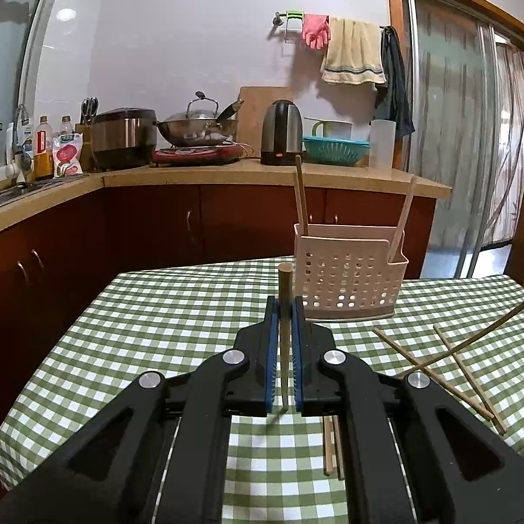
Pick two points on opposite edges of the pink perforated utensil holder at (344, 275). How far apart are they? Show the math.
Actual size: about 15.7 cm
Edge pixels: (349, 319), (351, 225)
Size in pixels = sqrt((351 - 349)^2 + (319 - 225)^2) = 94 px
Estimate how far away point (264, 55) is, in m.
1.088
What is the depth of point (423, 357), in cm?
33.5
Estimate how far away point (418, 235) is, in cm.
80.9
